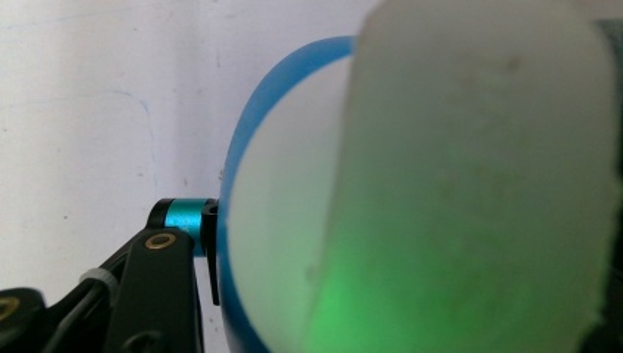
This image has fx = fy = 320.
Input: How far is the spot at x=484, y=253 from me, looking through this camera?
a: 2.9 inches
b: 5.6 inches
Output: a: 2.9 inches
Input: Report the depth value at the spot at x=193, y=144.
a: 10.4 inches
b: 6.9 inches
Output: a: 10.4 inches
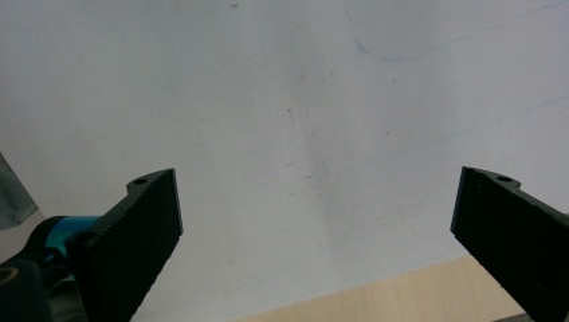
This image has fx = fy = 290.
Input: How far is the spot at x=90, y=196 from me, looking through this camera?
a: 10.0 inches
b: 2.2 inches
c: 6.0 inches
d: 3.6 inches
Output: a: 10.0 inches
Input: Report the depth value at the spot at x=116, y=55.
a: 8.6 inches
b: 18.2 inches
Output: a: 8.6 inches
